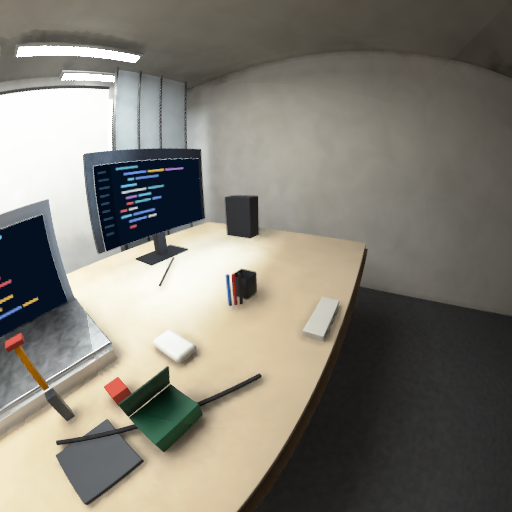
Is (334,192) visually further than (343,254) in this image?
Yes

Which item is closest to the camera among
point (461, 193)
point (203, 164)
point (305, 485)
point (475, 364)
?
point (305, 485)

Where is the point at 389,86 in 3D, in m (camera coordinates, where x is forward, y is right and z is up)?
(1.424, 1.316, 1.671)

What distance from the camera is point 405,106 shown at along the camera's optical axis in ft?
4.692

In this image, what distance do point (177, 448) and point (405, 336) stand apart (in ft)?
6.140

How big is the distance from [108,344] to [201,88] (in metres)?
3.360

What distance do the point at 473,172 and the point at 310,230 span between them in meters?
1.962

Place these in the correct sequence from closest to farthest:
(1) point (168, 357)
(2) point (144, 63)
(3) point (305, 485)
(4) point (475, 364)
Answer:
(1) point (168, 357) → (3) point (305, 485) → (4) point (475, 364) → (2) point (144, 63)

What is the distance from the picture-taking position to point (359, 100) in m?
1.650

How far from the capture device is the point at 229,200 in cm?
158.6

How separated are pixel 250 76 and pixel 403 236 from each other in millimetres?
2579

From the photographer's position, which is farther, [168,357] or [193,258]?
[193,258]

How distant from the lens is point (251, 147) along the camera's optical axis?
8.065 ft

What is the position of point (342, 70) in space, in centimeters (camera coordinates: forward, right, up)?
(158.8, 90.1, 193.1)

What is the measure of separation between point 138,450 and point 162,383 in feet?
0.561

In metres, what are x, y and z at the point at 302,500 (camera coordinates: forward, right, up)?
(0.519, 0.206, -1.085)

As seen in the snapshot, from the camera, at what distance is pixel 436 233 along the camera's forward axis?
1.687 metres

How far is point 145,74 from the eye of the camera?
166.7cm

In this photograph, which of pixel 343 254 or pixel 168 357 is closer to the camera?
pixel 168 357

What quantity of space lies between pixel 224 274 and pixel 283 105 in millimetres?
2105

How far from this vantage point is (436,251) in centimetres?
173.4

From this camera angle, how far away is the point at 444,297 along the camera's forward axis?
5.862 ft

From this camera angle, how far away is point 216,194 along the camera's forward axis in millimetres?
2970
